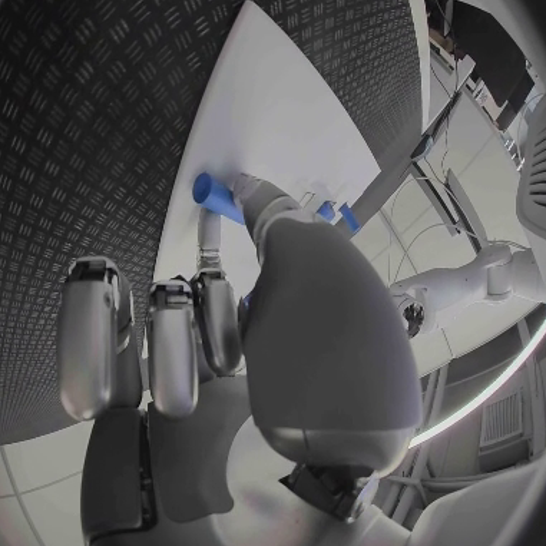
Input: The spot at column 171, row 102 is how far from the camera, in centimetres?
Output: approx. 5.7 cm
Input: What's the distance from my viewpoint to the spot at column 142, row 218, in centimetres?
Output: approx. 8.7 cm
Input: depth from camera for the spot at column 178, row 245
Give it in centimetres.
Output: approx. 11.9 cm
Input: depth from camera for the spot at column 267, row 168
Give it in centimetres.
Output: approx. 12.1 cm
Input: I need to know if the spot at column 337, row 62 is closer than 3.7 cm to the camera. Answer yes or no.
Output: no
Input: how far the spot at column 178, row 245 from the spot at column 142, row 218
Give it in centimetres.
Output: approx. 3.4 cm
